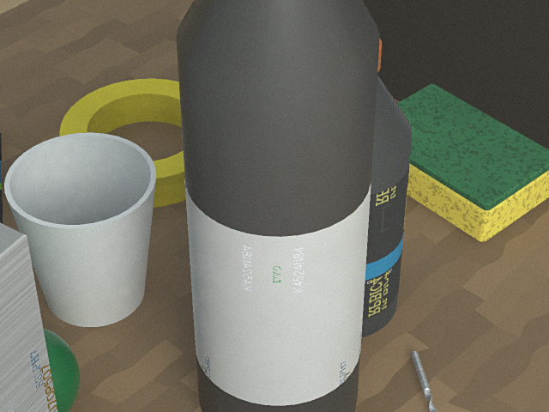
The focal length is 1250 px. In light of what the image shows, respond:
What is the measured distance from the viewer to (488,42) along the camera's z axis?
3.764ft

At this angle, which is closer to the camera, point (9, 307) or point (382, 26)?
point (9, 307)

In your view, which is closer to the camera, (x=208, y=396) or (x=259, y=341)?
(x=259, y=341)

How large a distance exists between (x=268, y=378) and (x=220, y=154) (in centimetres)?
13.8

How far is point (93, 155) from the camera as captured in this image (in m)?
0.732

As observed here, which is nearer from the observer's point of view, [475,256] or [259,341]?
[259,341]

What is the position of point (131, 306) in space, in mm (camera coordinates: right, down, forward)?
(-84, 59, 735)

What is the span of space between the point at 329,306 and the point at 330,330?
0.017 m

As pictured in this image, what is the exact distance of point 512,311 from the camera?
0.740 meters

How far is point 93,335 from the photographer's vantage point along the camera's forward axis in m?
0.726

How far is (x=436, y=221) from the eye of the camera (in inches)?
31.53

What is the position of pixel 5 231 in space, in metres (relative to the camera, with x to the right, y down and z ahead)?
(-0.107, 0.010, 0.500)

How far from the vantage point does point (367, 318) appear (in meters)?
0.715

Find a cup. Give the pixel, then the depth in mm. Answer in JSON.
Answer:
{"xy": [81, 192], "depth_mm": 744}

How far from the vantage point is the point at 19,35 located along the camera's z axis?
3.170 ft

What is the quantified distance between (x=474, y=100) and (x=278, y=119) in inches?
27.90

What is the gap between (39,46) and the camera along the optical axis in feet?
3.131

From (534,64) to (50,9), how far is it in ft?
1.415
